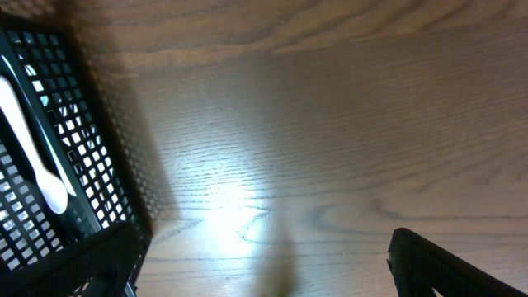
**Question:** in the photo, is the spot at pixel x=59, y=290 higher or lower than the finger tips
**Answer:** lower

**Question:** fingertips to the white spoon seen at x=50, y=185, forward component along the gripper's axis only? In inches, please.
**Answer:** 7.2 in

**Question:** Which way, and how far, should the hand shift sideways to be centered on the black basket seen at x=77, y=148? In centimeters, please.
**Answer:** left by 16.5 cm

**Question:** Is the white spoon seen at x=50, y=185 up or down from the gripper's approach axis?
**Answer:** down

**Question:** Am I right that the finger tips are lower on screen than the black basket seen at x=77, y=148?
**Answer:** yes

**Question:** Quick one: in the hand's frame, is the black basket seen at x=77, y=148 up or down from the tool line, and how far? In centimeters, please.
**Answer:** down by 2.8 cm

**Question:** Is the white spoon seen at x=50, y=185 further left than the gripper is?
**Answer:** yes

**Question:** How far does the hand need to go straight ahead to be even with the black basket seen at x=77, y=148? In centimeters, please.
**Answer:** 14.3 cm

